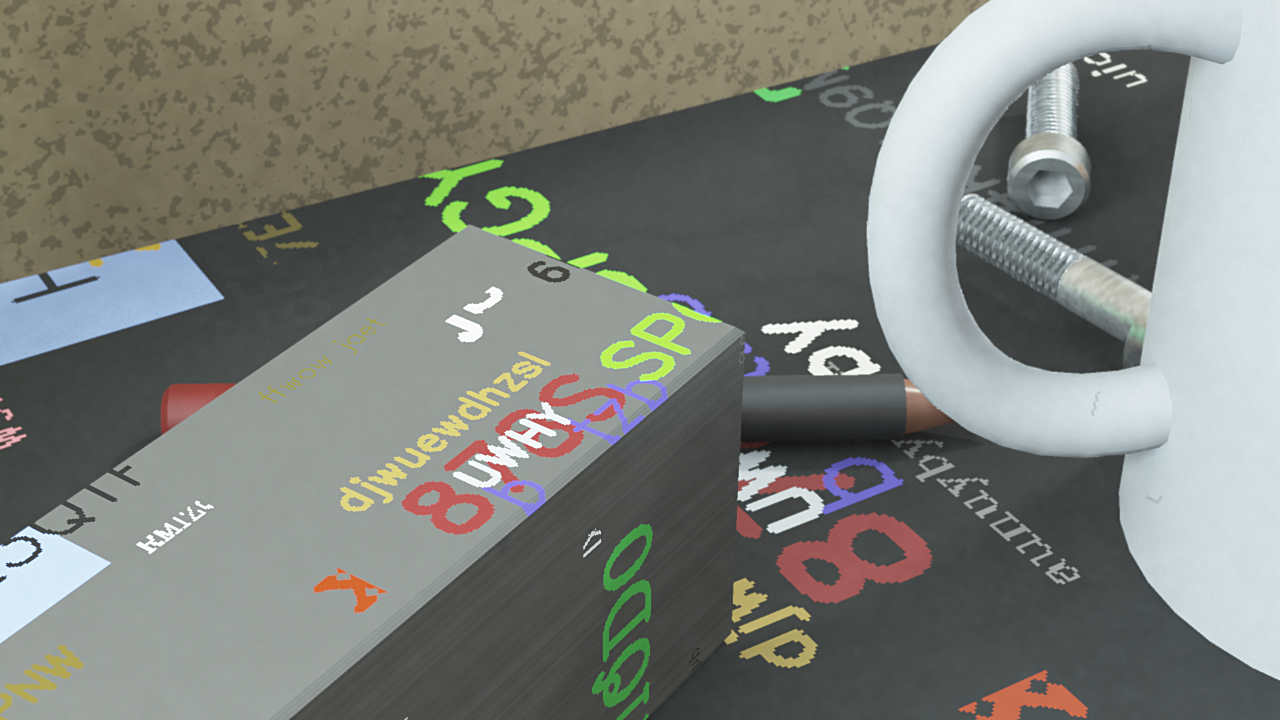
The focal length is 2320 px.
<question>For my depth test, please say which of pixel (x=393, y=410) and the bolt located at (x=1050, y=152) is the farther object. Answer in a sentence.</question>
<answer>My answer is the bolt located at (x=1050, y=152).</answer>
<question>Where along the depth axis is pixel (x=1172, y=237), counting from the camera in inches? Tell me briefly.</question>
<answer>10.5 inches.</answer>
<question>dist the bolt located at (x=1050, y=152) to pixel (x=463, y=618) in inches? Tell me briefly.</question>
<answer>Roughly 6.3 inches in a straight line.</answer>
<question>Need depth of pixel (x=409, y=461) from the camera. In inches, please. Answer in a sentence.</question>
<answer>I'd estimate 9.0 inches.</answer>
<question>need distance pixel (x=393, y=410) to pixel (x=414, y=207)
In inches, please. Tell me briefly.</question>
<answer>Roughly 4.8 inches.</answer>
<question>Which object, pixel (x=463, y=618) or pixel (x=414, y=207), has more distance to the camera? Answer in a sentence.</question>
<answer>Pixel (x=414, y=207) is the more distant one.</answer>
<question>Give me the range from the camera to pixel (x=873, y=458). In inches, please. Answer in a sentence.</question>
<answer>I'd say 12.0 inches.</answer>
